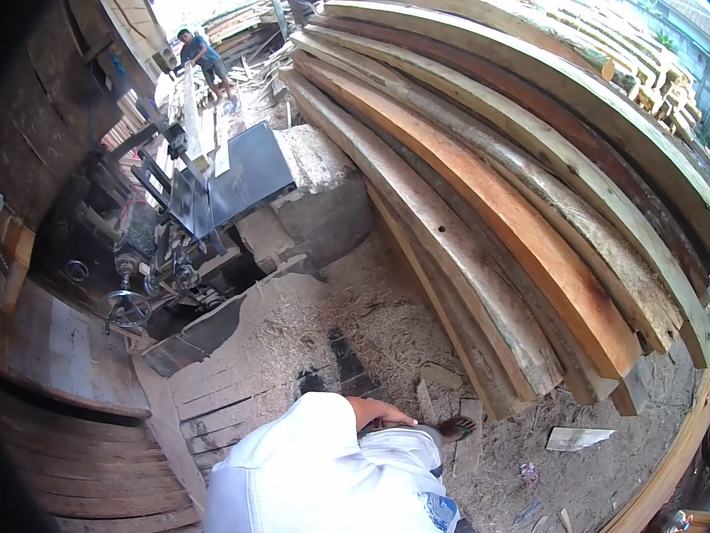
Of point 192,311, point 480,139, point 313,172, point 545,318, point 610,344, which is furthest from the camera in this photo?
point 192,311

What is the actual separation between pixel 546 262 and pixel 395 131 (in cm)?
73.6

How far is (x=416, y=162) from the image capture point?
98.8cm

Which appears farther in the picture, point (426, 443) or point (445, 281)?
point (445, 281)

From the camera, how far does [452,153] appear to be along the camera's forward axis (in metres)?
0.789

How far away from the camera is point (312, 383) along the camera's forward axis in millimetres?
1445

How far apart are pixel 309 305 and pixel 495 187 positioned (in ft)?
3.840

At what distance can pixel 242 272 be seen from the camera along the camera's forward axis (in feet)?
5.073

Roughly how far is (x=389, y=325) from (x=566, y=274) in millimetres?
1092

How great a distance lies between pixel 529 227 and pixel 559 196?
0.418ft

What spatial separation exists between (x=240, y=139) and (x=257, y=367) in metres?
1.327

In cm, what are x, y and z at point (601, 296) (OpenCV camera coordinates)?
(61.9, 7.7, 47.6)

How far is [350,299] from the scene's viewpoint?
1.629 metres

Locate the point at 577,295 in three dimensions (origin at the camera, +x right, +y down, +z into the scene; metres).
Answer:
(0.547, 0.074, 0.507)

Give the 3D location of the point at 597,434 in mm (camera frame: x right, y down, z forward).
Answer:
(1286, 932, 810)

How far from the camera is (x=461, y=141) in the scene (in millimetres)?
792

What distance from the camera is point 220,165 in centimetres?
120.8

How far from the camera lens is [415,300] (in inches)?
59.37

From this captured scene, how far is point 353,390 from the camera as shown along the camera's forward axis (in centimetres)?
137.7

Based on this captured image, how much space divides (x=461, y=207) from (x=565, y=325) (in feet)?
1.648

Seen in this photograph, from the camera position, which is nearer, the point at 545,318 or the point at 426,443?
the point at 426,443

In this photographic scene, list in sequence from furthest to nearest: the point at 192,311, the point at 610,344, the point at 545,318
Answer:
the point at 192,311, the point at 545,318, the point at 610,344

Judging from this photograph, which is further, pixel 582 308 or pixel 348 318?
pixel 348 318
